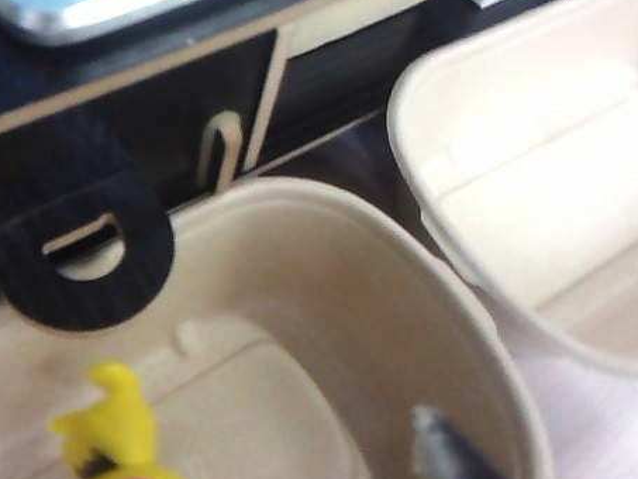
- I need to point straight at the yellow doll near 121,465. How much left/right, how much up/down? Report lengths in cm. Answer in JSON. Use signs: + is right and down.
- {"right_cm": -2.1, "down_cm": 5.2}
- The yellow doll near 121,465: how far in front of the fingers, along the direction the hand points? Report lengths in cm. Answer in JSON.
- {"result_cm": 3.5}
